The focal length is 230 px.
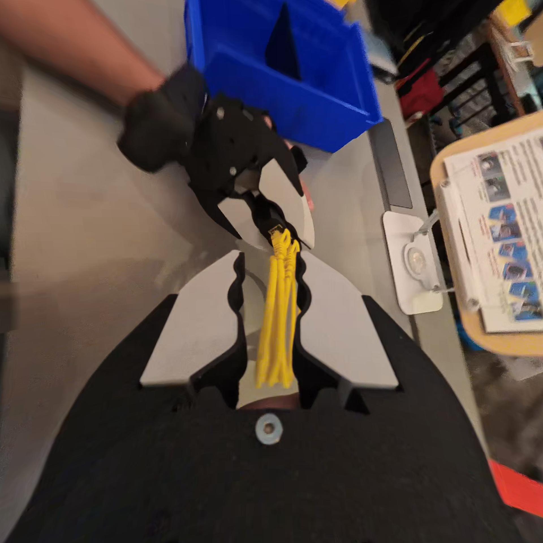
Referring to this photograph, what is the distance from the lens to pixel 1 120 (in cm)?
31.9

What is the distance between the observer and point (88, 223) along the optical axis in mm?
240

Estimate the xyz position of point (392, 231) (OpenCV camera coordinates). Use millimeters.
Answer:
(263, -88, 496)

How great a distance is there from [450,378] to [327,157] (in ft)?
1.764

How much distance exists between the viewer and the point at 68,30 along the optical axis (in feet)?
0.716

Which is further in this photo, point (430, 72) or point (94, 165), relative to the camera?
point (430, 72)

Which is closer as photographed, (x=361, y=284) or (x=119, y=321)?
(x=119, y=321)

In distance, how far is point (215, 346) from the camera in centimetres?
7.1

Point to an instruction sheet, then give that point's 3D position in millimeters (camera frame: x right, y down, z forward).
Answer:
(499,235), at (339, -54, 338)

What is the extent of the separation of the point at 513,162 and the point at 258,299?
1.419ft

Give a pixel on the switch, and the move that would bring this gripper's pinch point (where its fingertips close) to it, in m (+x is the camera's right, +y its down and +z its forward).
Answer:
(264,214), offset (-0.006, -0.042, 0.068)

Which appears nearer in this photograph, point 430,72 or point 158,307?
point 158,307

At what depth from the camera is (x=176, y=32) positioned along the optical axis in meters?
0.346

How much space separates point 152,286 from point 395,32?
1.440 m

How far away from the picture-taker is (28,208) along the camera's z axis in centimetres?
22.0

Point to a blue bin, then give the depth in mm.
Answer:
[277, 76], 280 mm

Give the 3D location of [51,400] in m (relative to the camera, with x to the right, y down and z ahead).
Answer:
(-0.193, 0.113, 0.199)

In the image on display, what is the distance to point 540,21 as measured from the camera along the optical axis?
1676mm

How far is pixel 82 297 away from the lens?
0.738 feet

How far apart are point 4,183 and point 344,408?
421 millimetres
